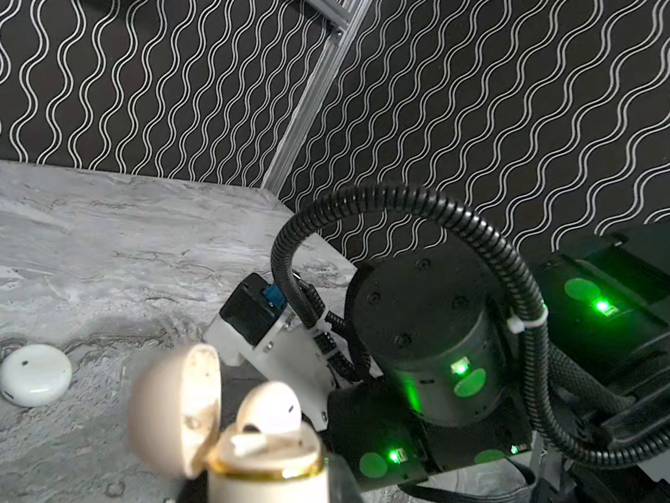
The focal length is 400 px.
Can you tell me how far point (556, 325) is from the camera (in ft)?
0.765

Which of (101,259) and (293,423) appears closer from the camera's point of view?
(293,423)

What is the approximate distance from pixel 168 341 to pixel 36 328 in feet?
0.397

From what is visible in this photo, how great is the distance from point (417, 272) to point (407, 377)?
0.152 feet

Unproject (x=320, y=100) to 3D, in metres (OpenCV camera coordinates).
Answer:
(-0.043, -0.341, 0.968)

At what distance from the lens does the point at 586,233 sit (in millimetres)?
715

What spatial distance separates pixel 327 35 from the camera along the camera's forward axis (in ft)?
3.003

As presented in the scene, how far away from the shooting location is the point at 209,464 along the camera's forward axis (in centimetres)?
6.9

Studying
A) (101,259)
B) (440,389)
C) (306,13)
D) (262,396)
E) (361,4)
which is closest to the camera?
(262,396)

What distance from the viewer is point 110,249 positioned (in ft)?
1.509

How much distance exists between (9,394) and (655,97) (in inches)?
34.11

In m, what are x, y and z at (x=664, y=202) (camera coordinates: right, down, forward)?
(0.473, -0.066, 0.666)

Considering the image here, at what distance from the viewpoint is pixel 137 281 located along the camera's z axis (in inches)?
17.47

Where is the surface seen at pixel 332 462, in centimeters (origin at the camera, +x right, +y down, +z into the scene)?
(-0.1, 4.1, 8.5)

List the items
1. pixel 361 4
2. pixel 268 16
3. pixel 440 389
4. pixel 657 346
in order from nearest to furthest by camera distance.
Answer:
pixel 440 389 < pixel 657 346 < pixel 268 16 < pixel 361 4

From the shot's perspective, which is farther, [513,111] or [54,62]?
[513,111]

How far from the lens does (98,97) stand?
583 millimetres

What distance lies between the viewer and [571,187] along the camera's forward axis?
723 mm

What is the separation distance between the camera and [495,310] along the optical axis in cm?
17.4

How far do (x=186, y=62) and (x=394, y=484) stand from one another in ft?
2.267

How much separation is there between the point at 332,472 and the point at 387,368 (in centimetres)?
9.4

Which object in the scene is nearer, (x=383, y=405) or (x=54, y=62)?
(x=383, y=405)

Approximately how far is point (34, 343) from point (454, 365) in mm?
335
